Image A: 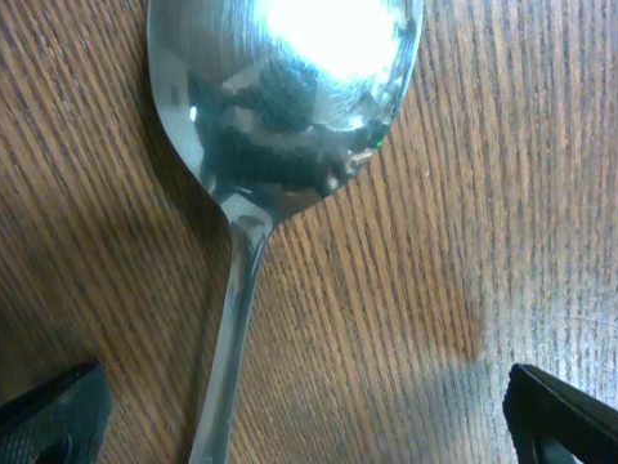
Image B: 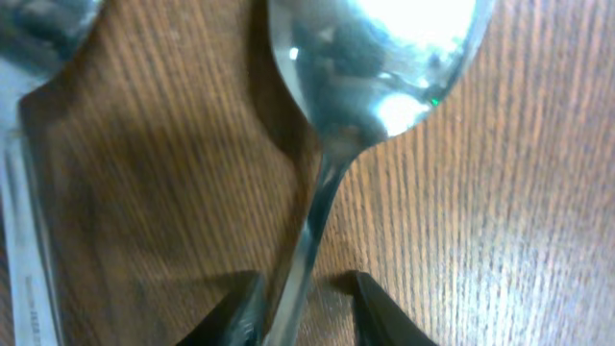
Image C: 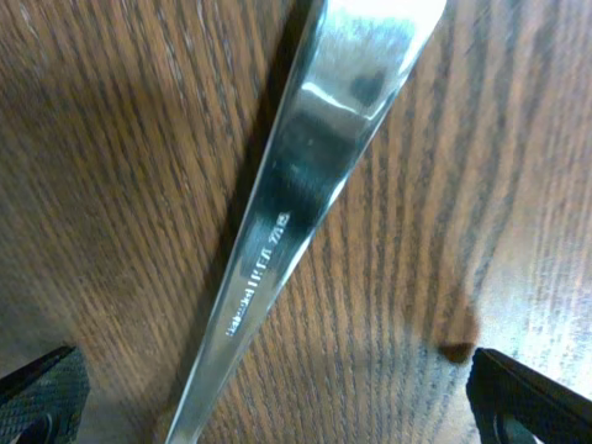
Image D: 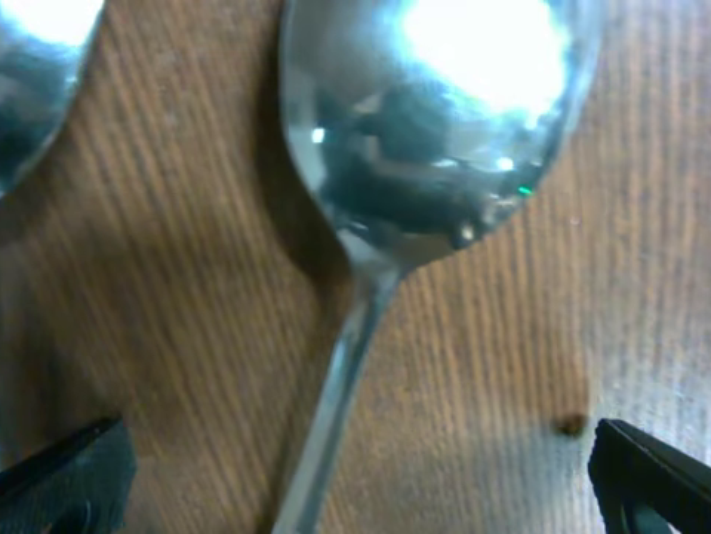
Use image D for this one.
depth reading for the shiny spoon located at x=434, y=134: 0.068 m
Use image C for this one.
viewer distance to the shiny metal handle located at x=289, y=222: 0.078 m
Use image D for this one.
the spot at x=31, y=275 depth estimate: 0.084 m
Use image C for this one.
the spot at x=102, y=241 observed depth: 0.080 m
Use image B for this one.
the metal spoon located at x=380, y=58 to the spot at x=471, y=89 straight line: 0.028 m
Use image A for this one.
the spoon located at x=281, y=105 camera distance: 0.070 m
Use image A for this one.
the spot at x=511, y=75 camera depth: 0.079 m
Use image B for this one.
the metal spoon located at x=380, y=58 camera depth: 0.062 m
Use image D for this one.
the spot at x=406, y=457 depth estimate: 0.101 m
